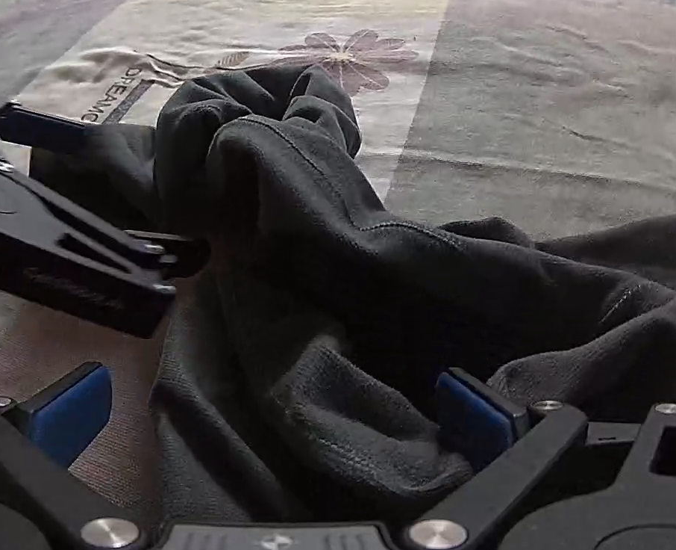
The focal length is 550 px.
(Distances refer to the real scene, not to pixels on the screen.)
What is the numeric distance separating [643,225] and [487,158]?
0.335ft

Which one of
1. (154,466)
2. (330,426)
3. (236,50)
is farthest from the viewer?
(236,50)

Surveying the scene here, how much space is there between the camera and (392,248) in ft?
0.574

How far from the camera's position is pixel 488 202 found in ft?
0.964

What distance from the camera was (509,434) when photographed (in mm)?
102

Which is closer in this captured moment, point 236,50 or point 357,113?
point 357,113

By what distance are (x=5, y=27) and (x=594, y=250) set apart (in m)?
0.678

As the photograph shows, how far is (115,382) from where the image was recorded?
24.0 cm

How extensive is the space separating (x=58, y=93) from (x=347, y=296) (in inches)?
14.55

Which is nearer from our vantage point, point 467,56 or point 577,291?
point 577,291

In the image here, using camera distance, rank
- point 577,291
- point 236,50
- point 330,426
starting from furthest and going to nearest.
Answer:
point 236,50 > point 577,291 > point 330,426

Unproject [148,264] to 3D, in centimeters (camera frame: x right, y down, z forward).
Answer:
(-6.5, -0.3, 18.4)

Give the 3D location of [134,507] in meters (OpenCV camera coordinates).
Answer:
(-0.078, 0.094, 0.197)

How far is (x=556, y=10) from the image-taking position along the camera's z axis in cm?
44.1

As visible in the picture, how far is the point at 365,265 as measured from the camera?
17.6 centimetres

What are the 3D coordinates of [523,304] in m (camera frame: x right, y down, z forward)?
(0.061, 0.010, 0.177)

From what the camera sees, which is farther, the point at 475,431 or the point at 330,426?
the point at 330,426

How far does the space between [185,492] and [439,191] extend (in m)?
0.214

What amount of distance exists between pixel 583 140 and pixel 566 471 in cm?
29.5

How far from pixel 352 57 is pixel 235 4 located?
0.170 meters

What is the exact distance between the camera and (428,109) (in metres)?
0.354

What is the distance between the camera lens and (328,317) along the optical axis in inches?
7.25

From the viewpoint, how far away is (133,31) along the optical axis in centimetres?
47.3
